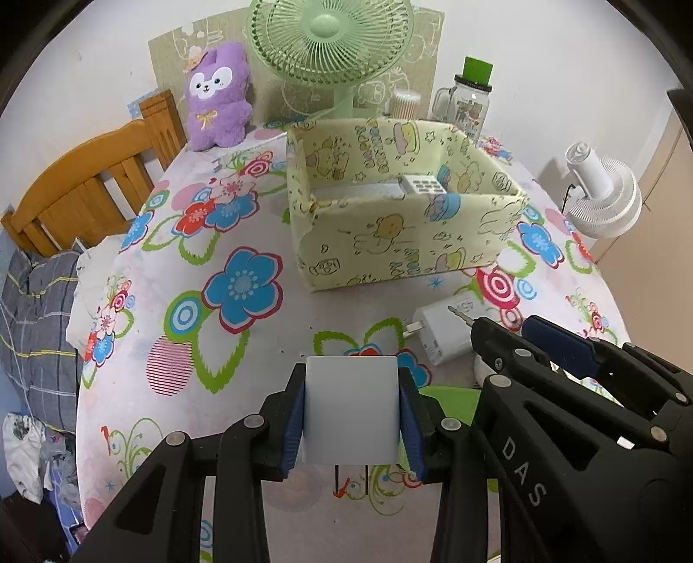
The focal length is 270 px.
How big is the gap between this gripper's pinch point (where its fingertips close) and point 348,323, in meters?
0.095

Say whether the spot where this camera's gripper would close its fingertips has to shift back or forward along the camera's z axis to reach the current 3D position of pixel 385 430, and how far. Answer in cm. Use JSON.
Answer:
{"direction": "back", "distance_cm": 3.7}

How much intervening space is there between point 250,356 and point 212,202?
0.755ft

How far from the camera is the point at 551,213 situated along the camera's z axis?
0.330 m

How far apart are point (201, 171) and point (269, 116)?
0.713 feet

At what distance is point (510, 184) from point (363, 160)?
0.539ft

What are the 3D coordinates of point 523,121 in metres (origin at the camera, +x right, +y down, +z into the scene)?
(0.464, -0.484, 0.470)

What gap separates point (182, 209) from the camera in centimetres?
30.3

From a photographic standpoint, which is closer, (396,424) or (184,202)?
(396,424)

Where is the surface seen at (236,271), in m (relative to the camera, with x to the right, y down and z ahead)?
(-0.113, -0.032, 0.248)

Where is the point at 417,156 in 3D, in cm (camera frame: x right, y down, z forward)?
(8.2, -17.6, 27.8)

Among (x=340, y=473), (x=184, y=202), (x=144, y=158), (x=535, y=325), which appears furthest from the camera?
(x=144, y=158)

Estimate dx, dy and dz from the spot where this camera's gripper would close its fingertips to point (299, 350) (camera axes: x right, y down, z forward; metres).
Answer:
(-0.041, 0.003, 0.080)

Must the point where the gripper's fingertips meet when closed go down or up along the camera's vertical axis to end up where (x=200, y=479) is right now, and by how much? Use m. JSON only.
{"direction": "down", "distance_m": 0.019}

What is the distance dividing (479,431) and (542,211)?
1.396ft

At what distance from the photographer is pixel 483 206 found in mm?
172

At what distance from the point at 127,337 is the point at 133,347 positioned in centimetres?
1.8

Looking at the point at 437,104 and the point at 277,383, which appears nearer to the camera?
the point at 277,383

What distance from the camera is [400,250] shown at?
20.2 cm

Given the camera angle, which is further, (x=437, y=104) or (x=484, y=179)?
(x=437, y=104)

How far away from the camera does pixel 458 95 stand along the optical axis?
33.9 cm

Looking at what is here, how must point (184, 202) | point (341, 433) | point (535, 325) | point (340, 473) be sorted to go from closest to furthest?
1. point (341, 433)
2. point (535, 325)
3. point (340, 473)
4. point (184, 202)

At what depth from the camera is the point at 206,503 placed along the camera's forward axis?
142 millimetres

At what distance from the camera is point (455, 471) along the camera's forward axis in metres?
0.054

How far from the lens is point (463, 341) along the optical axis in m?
0.190

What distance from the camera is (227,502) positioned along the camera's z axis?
42 millimetres
